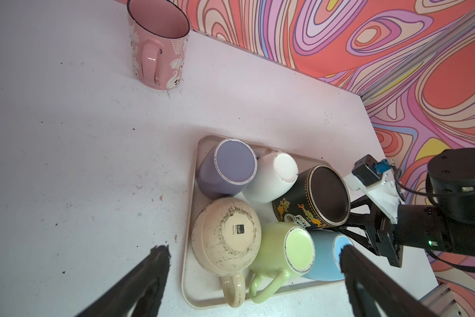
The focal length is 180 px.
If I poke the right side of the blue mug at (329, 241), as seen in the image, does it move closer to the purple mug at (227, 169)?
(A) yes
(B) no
A
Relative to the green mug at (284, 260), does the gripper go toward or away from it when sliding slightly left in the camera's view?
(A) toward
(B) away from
B
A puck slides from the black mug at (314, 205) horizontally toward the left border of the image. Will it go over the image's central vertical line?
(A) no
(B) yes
B
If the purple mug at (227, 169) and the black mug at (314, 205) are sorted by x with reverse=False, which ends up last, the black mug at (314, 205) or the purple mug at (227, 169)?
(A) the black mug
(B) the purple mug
A
